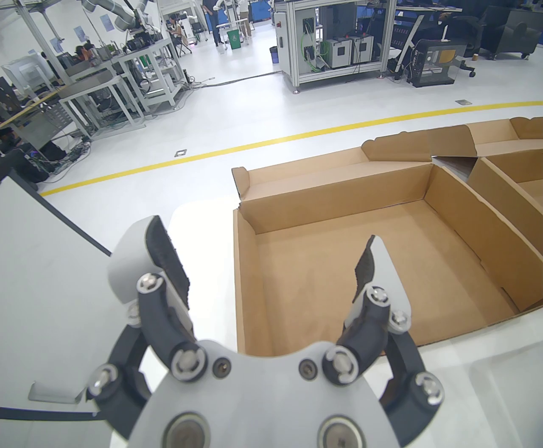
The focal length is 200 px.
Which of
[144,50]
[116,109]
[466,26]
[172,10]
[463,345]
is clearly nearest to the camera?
[463,345]

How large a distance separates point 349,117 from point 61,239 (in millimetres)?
2410

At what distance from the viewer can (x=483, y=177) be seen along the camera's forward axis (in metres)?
0.289

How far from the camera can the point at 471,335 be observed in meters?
0.206

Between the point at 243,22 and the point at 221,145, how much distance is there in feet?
15.954

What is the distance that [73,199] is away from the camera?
6.583 feet

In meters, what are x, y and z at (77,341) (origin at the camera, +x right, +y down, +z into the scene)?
(-0.406, 0.248, 0.410)

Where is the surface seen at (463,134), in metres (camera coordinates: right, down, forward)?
(0.330, -0.153, 0.312)

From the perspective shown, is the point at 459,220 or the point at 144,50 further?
the point at 144,50

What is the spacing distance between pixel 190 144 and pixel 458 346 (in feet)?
8.505

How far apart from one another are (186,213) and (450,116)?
260.0cm

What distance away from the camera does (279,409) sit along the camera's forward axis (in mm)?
49

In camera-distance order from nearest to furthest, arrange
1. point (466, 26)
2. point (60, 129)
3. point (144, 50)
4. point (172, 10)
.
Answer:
point (466, 26) < point (144, 50) < point (60, 129) < point (172, 10)

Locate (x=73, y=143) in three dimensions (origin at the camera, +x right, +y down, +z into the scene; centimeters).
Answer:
(-317.6, -138.7, 317.0)

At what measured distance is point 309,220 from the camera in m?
0.343

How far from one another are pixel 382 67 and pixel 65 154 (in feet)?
15.390

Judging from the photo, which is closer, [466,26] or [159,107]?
[466,26]

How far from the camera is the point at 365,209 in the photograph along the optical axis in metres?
0.338

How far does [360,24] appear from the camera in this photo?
2777mm

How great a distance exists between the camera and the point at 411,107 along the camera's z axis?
6.633 ft

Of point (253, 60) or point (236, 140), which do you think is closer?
point (236, 140)

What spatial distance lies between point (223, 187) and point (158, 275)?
164.7 cm

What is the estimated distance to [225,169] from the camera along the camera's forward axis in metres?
1.850
